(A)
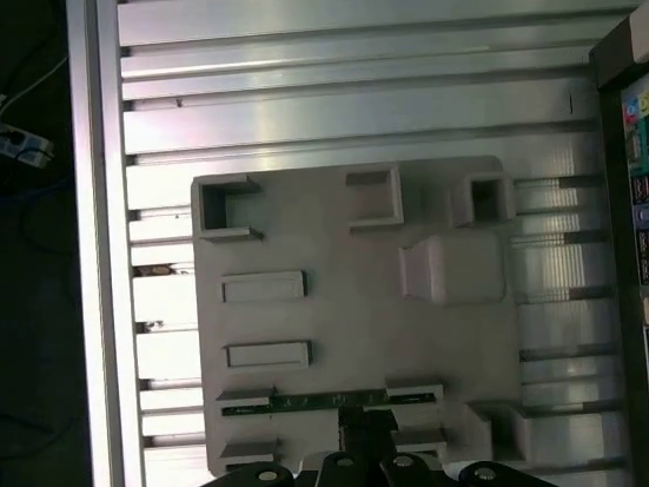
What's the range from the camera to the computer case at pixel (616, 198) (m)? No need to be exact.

0.30 m

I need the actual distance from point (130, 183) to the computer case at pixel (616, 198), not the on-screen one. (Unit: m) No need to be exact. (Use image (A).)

0.34 m

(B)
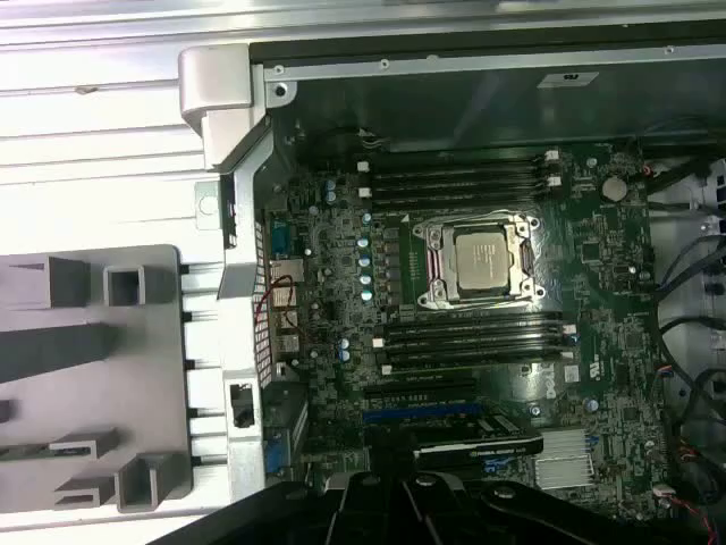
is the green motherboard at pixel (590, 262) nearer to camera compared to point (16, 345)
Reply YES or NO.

NO

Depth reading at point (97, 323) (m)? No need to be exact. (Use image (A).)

0.33 m

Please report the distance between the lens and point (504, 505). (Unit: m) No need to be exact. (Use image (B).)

0.11 m

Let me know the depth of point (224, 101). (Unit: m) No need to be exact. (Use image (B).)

0.21 m

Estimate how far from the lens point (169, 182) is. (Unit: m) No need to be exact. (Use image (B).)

0.38 m

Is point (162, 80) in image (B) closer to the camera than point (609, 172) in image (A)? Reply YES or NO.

NO

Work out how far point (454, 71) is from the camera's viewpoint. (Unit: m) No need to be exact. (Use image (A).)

0.33 m

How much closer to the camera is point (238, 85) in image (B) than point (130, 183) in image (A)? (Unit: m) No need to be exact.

0.13 m

